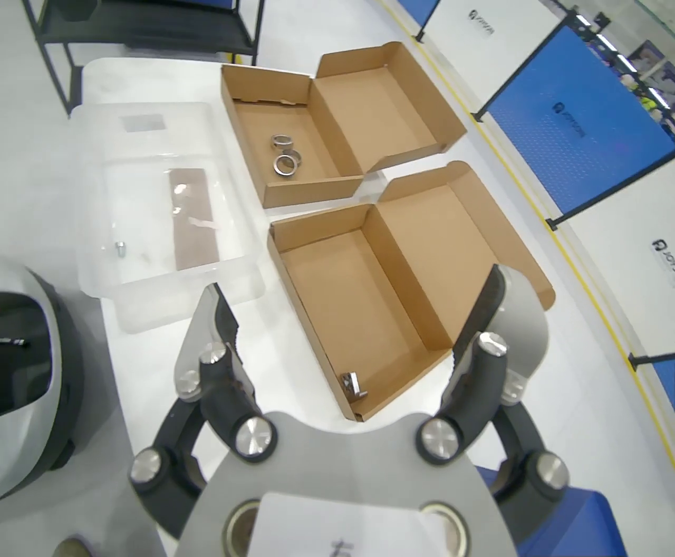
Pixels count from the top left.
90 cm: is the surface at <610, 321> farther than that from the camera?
yes
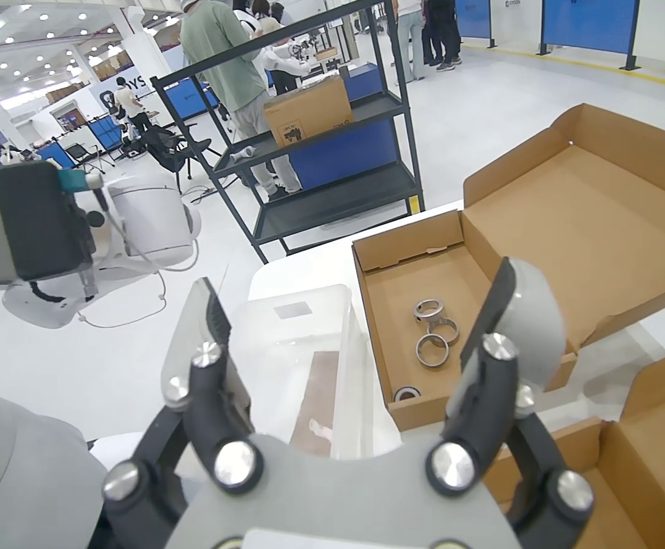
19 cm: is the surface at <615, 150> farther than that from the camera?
yes
